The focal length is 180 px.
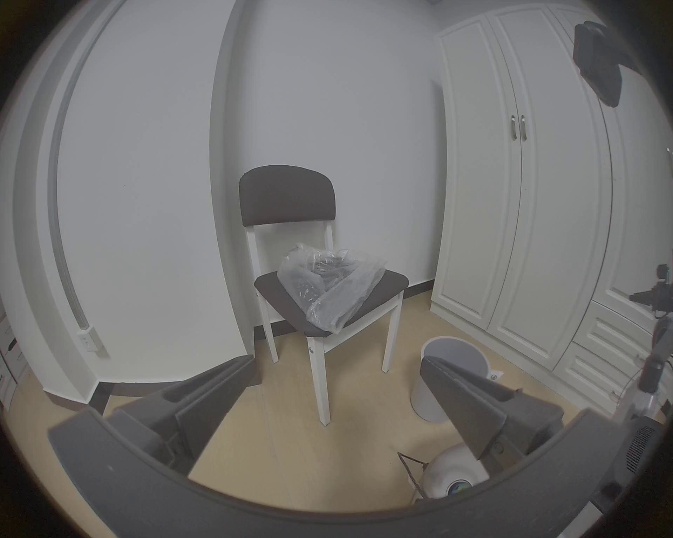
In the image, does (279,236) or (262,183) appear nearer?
(262,183)

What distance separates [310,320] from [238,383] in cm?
26.2

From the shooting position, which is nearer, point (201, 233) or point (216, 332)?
point (201, 233)

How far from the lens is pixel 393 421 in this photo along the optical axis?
1.608ft

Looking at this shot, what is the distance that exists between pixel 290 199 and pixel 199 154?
1.049 feet

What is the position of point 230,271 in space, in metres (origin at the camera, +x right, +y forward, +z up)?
(-0.373, 0.589, -0.010)

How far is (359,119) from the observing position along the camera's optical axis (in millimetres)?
742

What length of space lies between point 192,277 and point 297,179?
47.3cm

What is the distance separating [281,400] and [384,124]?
137.3 cm

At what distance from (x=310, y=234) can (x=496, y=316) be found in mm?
1001

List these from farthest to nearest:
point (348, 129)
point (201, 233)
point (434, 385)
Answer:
point (348, 129), point (201, 233), point (434, 385)

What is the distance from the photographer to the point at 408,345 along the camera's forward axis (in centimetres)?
84.5

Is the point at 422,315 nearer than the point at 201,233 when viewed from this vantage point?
No

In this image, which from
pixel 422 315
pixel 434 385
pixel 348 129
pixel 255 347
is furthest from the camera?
pixel 422 315

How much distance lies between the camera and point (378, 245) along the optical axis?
3.406 ft

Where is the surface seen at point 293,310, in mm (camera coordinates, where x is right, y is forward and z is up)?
(-92, 383, -90)

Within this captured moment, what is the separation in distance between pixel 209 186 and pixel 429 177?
1197 millimetres

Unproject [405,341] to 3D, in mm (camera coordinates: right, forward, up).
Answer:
(360, 872, -377)

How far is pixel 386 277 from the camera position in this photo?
0.563 m

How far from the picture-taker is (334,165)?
2.563 feet

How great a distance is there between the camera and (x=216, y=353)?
0.532 m

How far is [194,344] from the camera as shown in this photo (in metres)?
0.490

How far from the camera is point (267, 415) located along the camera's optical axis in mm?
511
